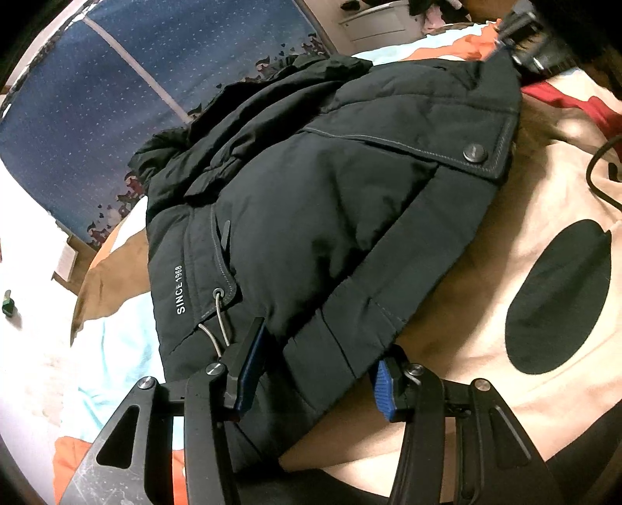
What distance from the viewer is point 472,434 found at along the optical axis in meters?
0.04

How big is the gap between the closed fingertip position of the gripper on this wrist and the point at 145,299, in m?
0.26

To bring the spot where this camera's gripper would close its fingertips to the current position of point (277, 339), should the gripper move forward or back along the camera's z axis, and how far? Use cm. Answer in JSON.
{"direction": "back", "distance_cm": 2.6}

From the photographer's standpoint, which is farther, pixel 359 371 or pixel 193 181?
pixel 193 181

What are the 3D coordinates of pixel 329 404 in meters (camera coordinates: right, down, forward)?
(0.006, 0.054, 0.080)

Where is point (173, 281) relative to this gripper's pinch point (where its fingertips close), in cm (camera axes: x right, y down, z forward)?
(-11.1, -2.0, 3.9)

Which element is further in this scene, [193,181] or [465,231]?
[193,181]

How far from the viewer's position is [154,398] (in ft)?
0.18

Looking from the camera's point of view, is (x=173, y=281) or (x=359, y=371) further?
(x=173, y=281)

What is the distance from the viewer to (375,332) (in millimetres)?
84

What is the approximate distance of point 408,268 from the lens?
0.291 feet

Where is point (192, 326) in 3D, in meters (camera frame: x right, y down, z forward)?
(-0.074, 0.039, 0.131)

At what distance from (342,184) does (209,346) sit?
11.3 centimetres

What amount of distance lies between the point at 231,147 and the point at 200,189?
6.9 cm

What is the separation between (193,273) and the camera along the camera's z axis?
0.530 ft

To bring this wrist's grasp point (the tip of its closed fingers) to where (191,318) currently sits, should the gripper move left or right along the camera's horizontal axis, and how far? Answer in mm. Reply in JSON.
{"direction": "left", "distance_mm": 76}

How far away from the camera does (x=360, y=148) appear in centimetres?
12.4

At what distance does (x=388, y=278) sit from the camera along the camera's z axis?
92mm

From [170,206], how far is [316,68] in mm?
322

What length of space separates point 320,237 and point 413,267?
1.71 inches

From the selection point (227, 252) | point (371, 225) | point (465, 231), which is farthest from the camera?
point (227, 252)

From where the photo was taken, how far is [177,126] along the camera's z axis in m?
0.68

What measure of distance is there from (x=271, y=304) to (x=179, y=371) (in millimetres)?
74

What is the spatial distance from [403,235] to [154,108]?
3.118 feet

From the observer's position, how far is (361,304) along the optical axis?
0.305 feet

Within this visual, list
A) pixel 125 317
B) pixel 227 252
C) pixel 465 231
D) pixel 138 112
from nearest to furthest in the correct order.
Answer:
pixel 465 231 < pixel 227 252 < pixel 125 317 < pixel 138 112

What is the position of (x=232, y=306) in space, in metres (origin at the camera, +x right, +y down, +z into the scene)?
(-0.045, 0.025, 0.128)
